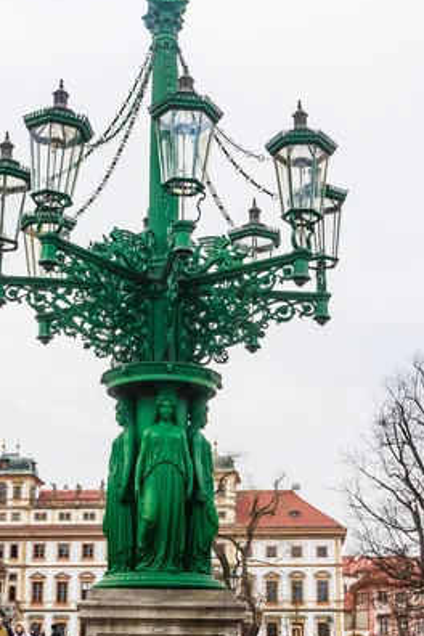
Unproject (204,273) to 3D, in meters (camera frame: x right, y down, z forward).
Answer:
(-0.06, -0.34, 8.23)

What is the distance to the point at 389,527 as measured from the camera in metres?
37.6

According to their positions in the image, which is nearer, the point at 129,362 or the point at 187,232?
the point at 187,232

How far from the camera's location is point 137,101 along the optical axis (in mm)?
10050

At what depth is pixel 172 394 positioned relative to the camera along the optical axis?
8.26m

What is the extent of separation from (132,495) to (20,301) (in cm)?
177

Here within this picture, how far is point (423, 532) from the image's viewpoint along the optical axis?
1442 inches

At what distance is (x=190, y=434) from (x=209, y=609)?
144 centimetres

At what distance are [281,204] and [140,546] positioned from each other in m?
2.86

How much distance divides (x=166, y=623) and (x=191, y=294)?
262 cm

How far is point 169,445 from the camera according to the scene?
26.1 ft

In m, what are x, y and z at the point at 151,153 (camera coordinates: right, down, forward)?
(-0.55, -1.50, 9.66)

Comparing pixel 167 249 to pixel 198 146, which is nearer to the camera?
pixel 198 146

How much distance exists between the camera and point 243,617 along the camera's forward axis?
7468mm

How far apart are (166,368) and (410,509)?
30.6m

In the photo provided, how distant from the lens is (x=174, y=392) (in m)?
8.27

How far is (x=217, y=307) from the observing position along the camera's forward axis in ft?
27.6

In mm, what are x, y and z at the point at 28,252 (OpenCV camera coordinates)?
(-1670, -589, 9588)

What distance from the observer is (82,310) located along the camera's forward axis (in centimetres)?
841

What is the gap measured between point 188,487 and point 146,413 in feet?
2.44
